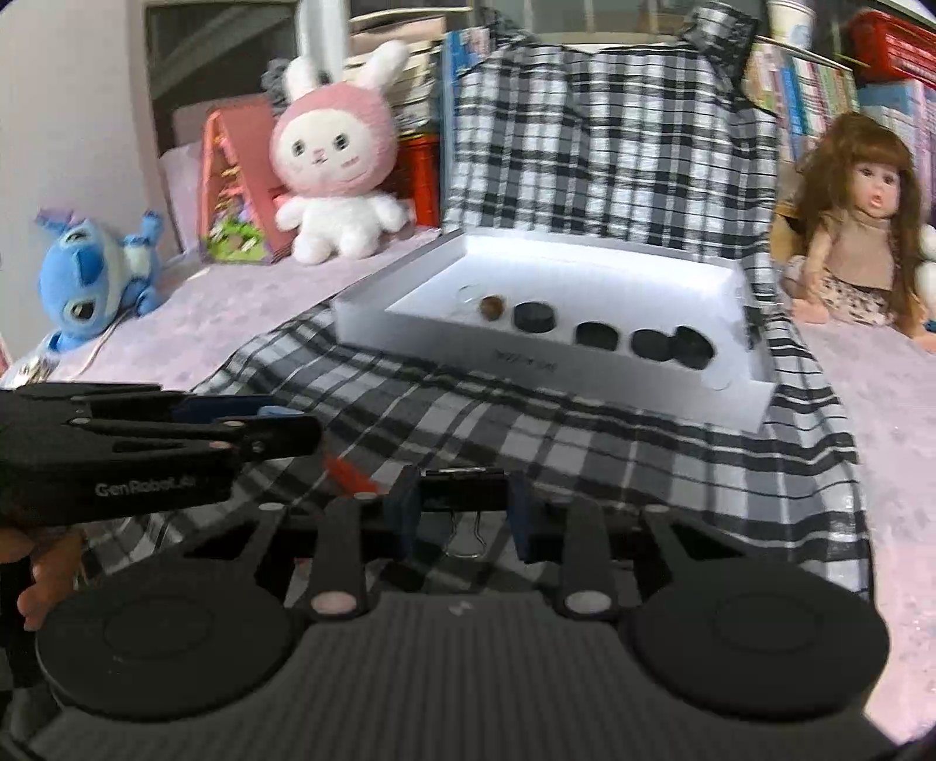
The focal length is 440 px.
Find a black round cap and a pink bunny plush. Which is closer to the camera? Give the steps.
Black round cap: pixel (531, 315), depth ≈ 32.4 cm
Pink bunny plush: pixel (333, 146), depth ≈ 45.4 cm
Compare the depths: 32.4 < 45.4
Closer to the camera: black round cap
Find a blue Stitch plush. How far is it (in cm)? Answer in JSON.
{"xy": [95, 276], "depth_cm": 38.7}
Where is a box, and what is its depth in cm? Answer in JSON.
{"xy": [658, 284], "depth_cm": 38.7}
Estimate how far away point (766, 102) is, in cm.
37.9
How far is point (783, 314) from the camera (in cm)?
32.2
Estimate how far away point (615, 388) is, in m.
0.241
